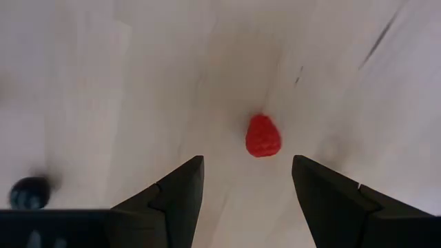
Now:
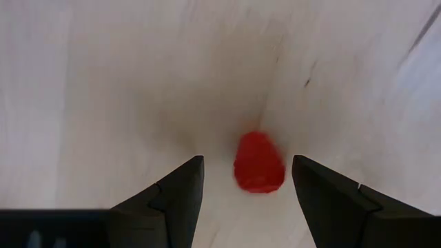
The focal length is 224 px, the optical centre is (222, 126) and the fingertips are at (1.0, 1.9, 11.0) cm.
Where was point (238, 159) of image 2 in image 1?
[248, 134]
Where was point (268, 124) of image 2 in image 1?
[269, 108]
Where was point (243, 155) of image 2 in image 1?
[251, 131]
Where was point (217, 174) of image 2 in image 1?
[232, 145]
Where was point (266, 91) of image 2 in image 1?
[268, 86]
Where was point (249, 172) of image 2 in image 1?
[256, 143]
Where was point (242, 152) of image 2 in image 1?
[250, 129]
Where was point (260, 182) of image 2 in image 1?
[264, 148]
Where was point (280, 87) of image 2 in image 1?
[278, 83]
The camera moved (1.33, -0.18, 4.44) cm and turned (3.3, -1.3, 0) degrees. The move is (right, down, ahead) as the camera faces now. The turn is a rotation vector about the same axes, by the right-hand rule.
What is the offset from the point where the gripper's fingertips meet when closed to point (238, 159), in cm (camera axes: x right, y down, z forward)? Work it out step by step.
Match in image 1: (248, 134)
Lens distortion: small
Without the rotation = (248, 134) rotated by (-3.3, 1.3, 0) degrees = (253, 147)
Parallax in x = 253 - 238 = 15 px
Pixels from centre = 253 - 222 = 31 px
Depth = (focal length × move right - pixels from centre × move ahead) / parallax = (224 × 1.33 - 31 × 4.44) / 15 = (297.92 - 137.64) / 15 = 160.28 / 15 = 10.7 cm
Right of the camera = (x - centre x) × depth / focal length = (238 - 222) × 10.7 / 224 = 0.8 cm
Down from the camera = (y - centre y) × depth / focal length = (159 - 126) × 10.7 / 224 = 1.6 cm
From the fingertips = (right, down, depth) - fingertips = (0.8, 1.6, 10.7) - (1.0, 1.9, 11.0) = (-0.2, -0.3, -0.3) cm
Would closing now pinch that exact spot? yes
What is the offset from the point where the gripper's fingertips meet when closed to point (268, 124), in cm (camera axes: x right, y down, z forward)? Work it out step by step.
Match in image 1: (269, 108)
Lens distortion: small
Without the rotation = (269, 108) rotated by (-3.3, 1.3, 0) degrees = (274, 121)
Parallax in x = 274 - 268 = 6 px, too small to triangulate
Estimated depth ≈ 10.5 cm
Right of the camera = (x - centre x) × depth / focal length = (268 - 222) × 10.5 / 224 = 2.2 cm
Down from the camera = (y - centre y) × depth / focal length = (124 - 126) × 10.5 / 224 = -0.1 cm
From the fingertips = (right, down, depth) - fingertips = (2.2, -0.1, 10.5) - (1.0, 1.9, 11.0) = (1.2, -2.0, -0.5) cm
Would closing now pinch that exact spot? no
